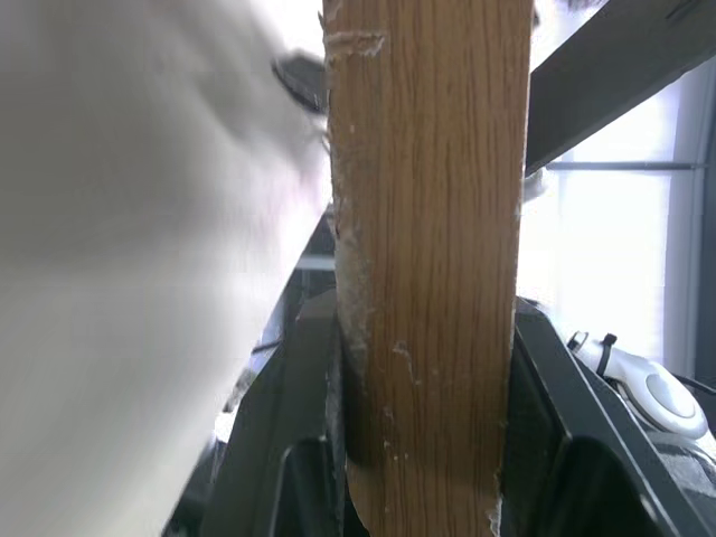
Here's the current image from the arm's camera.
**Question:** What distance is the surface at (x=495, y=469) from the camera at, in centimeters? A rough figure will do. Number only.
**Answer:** 7

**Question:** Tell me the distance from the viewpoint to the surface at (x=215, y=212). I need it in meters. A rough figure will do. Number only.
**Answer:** 0.17

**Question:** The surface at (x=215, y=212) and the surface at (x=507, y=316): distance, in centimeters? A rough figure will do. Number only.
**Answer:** 14

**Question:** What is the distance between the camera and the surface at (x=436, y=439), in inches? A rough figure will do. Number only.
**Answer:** 3

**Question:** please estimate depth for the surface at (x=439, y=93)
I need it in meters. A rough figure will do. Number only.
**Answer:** 0.06

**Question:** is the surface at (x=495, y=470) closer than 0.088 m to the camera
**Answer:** yep

